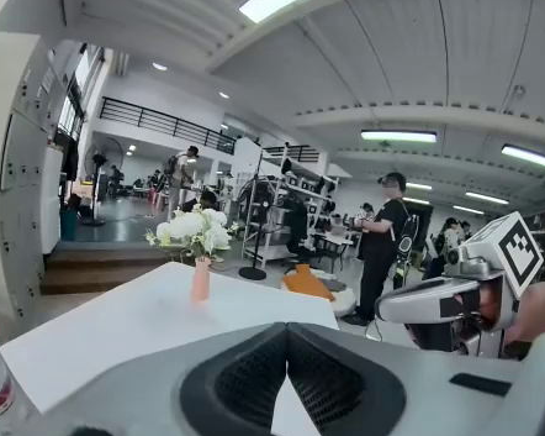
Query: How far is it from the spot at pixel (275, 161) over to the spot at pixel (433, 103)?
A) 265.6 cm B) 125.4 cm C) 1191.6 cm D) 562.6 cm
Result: A
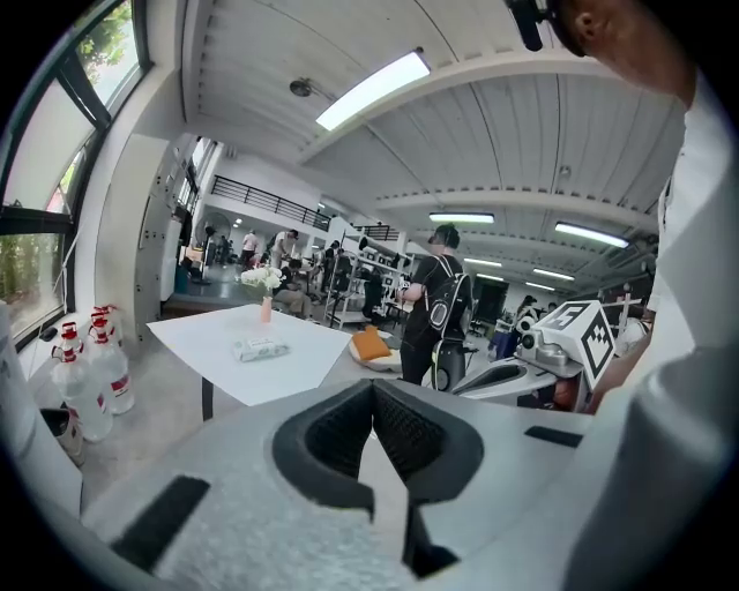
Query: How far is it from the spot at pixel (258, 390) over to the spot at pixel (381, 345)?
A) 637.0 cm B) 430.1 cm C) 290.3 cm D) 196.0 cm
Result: D
